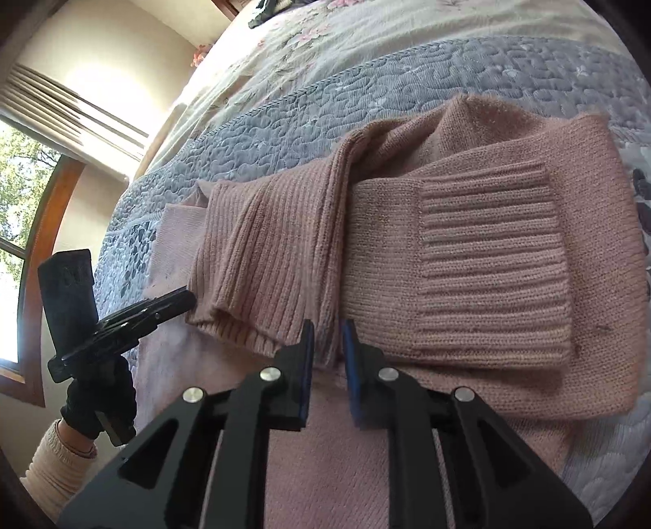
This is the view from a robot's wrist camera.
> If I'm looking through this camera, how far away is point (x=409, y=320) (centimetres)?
Approximately 11.3 centimetres.
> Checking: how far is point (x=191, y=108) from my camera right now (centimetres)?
I'd estimate 54.4 centimetres.
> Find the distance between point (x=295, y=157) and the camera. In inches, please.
It's roughly 9.8 inches from the lens.
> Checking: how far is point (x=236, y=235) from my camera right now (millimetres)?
Roughly 171 millimetres from the viewpoint.
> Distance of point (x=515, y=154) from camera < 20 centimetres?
Yes.
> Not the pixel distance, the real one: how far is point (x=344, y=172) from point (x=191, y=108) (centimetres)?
approx 70.2 centimetres
